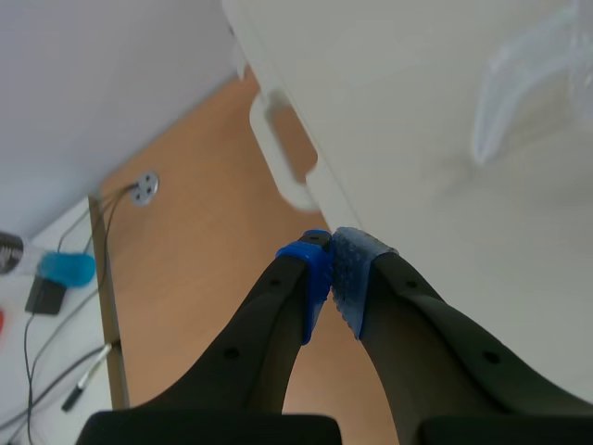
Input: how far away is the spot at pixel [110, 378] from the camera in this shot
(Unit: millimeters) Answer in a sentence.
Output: The camera is separated from the spot at pixel [110, 378] by 591 mm.
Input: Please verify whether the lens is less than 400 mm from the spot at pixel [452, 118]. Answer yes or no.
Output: Yes
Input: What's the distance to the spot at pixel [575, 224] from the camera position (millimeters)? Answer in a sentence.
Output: The distance from the camera to the spot at pixel [575, 224] comes out to 202 mm.
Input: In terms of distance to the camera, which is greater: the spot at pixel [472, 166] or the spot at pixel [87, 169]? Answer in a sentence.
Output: Between the spot at pixel [472, 166] and the spot at pixel [87, 169], the more distant from the lens is the spot at pixel [87, 169].
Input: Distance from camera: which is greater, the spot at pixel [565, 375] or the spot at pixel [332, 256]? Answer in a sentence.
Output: Between the spot at pixel [565, 375] and the spot at pixel [332, 256], the more distant from the lens is the spot at pixel [565, 375].
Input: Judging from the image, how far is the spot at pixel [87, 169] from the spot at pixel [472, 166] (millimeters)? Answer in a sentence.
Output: The 3D distance between the spot at pixel [87, 169] and the spot at pixel [472, 166] comes to 757 mm.
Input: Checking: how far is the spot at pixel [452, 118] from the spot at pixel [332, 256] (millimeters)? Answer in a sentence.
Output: From the spot at pixel [452, 118] to the spot at pixel [332, 256] it is 180 mm.
